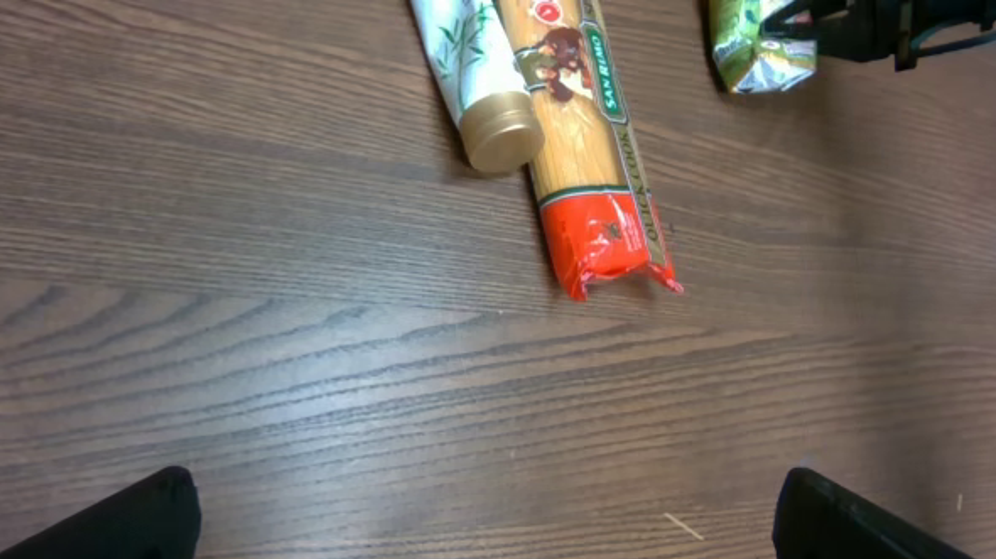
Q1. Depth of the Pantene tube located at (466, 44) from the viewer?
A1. 33.2 centimeters

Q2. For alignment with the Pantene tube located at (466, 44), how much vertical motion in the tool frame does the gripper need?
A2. up 6.8 centimeters

